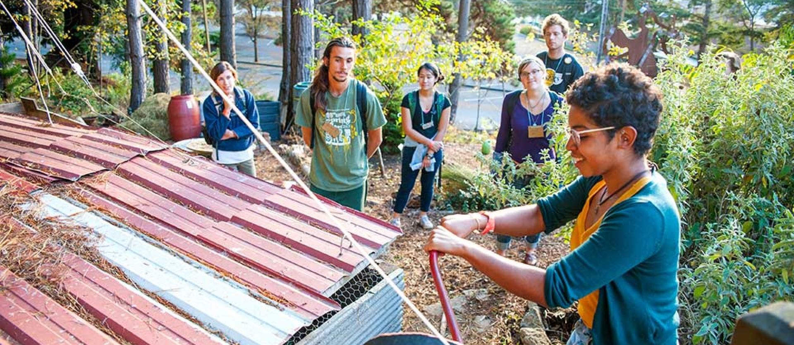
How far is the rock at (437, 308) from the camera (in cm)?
453.5
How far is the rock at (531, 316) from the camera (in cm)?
397.7
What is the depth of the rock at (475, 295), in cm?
468.8
